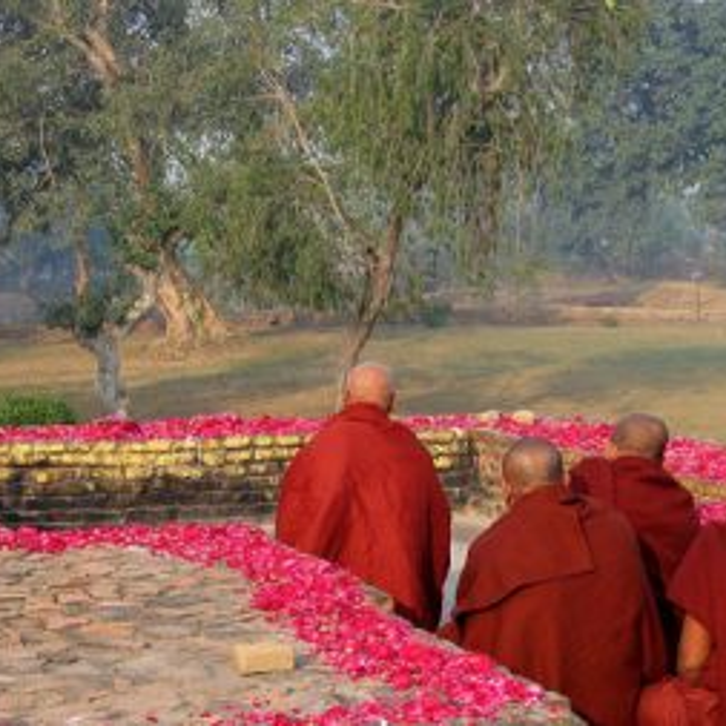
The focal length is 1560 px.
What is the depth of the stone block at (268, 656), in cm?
620.7
